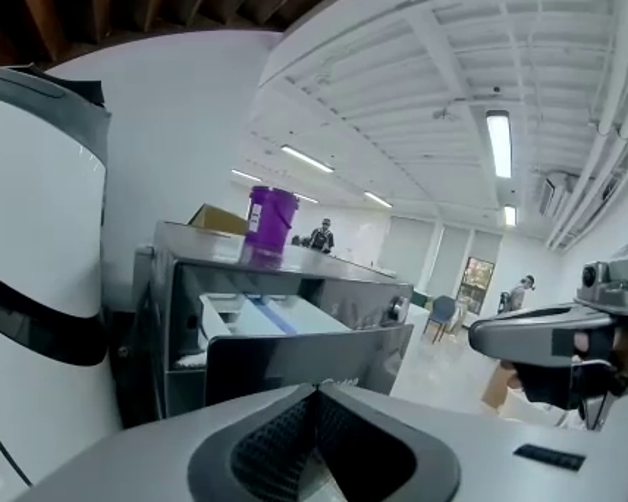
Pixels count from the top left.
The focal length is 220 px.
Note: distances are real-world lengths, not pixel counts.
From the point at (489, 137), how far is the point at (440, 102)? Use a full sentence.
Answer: The estimated distance from the point at (440, 102) to the point at (489, 137) is 0.80 m.
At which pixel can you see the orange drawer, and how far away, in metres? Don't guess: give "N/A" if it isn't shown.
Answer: N/A
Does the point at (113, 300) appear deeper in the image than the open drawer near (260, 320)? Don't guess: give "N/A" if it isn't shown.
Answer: Yes
